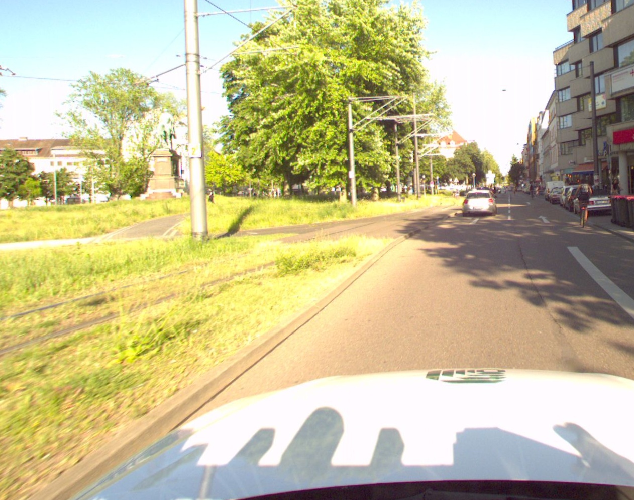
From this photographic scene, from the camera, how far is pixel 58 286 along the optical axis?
10.3 metres

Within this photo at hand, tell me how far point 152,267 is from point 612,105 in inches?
1544

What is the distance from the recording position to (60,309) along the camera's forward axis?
8.24m

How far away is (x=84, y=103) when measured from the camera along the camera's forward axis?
8195 centimetres

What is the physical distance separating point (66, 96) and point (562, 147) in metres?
75.9

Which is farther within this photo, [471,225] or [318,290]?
[471,225]

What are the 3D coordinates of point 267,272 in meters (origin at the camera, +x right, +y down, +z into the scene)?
(-0.78, 0.38, 9.67)

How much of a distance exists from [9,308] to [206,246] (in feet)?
20.5

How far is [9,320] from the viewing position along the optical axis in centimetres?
759

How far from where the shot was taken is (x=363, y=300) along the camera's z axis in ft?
22.7

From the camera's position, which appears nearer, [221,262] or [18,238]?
[221,262]

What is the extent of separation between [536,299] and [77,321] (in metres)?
5.77

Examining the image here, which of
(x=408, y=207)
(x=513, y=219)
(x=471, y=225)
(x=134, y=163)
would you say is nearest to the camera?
(x=471, y=225)

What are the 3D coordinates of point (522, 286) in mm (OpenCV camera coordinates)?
(3148, 602, 7121)

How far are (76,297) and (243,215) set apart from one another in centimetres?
1709

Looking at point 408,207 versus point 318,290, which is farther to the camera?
point 408,207

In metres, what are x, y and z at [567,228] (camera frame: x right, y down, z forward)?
(8.63, -0.59, 15.42)

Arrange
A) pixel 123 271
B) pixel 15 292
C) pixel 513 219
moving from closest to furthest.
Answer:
pixel 15 292
pixel 123 271
pixel 513 219

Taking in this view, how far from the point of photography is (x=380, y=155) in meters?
32.4

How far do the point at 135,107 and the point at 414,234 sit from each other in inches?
3166

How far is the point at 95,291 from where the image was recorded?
9734 millimetres

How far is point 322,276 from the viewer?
8748mm

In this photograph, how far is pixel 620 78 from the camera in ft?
93.7
